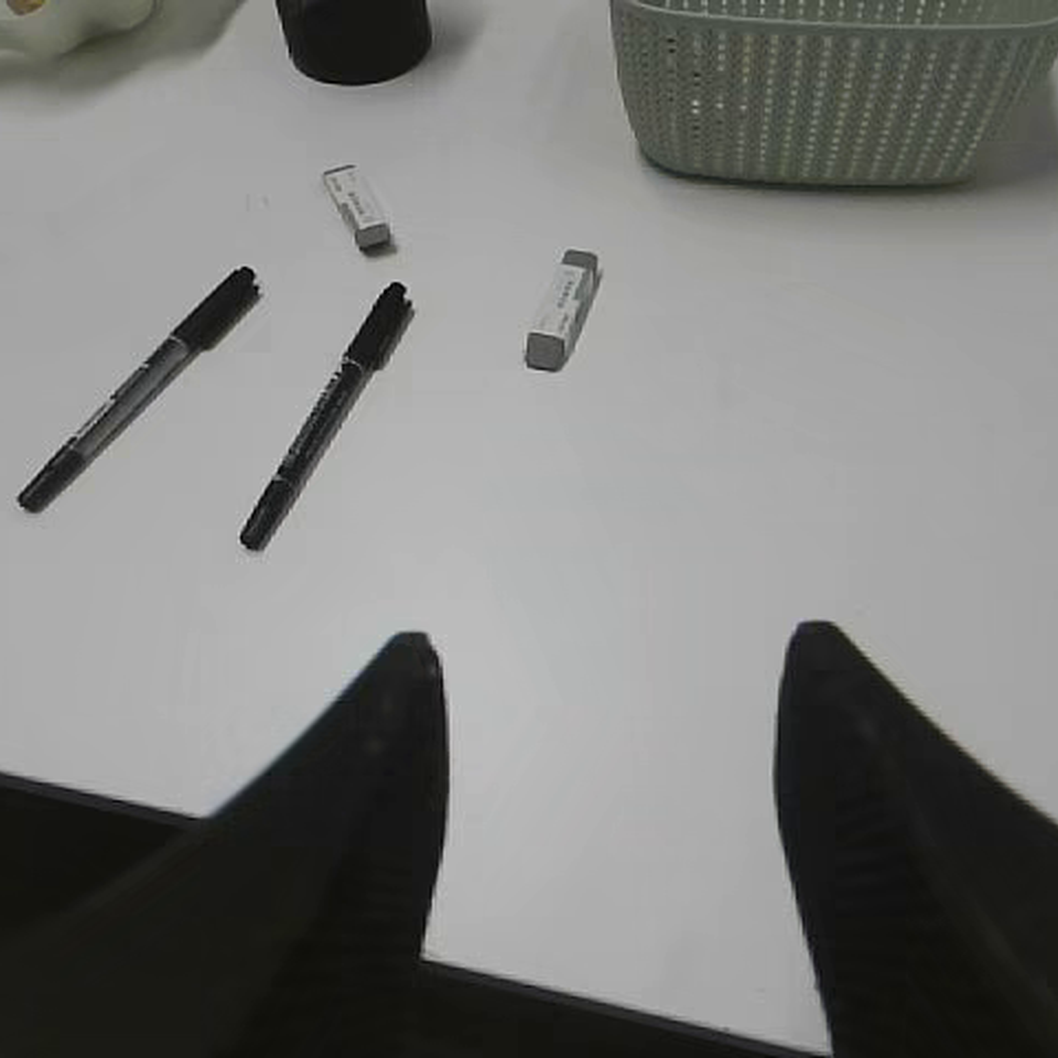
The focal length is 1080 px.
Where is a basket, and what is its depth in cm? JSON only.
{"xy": [845, 89], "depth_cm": 47.2}
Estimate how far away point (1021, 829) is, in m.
0.08
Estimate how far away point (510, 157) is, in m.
0.54
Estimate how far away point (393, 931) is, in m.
0.10
